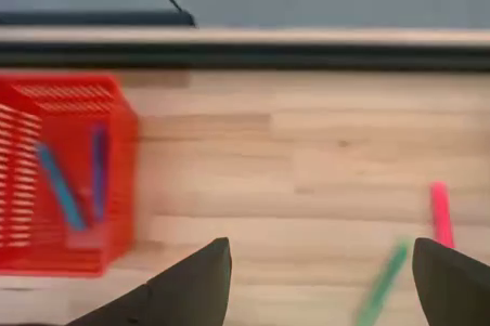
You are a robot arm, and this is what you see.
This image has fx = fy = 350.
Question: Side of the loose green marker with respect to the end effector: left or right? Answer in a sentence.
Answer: With the gripper as reference, the loose green marker sits to the right.

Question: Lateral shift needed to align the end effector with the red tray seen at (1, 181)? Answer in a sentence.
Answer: I need to move sideways to line up with the red tray, and the move is 245 millimetres left.

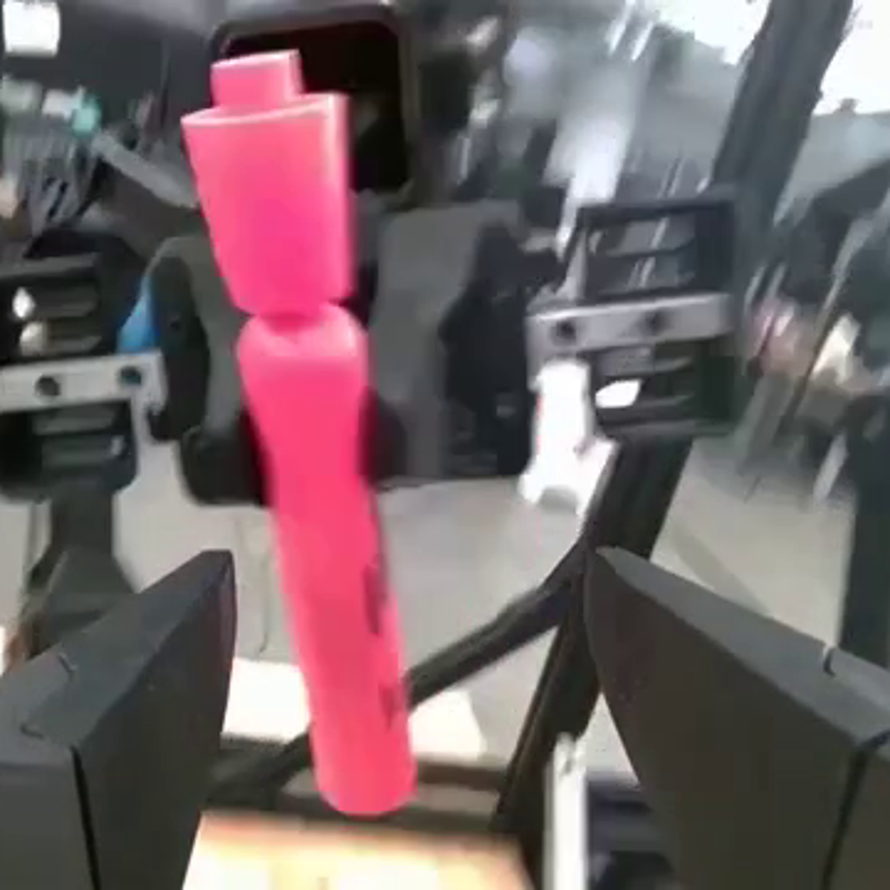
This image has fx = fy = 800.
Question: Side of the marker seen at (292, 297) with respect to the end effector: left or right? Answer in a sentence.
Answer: With the gripper as reference, the marker seen at (292, 297) sits to the left.

